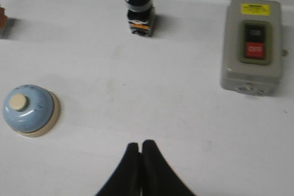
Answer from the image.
To fit around the bell near x=28, y=109, the fingers should spread six centimetres.
Looking through the camera, the bell near x=28, y=109 is about thirty-one centimetres away.
